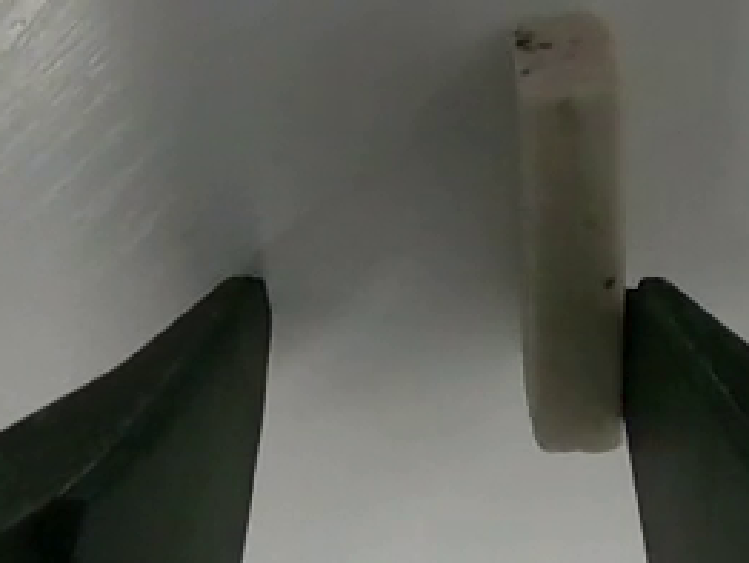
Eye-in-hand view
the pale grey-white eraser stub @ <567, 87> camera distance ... 12.7 cm
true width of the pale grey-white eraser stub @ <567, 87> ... 1.2 cm
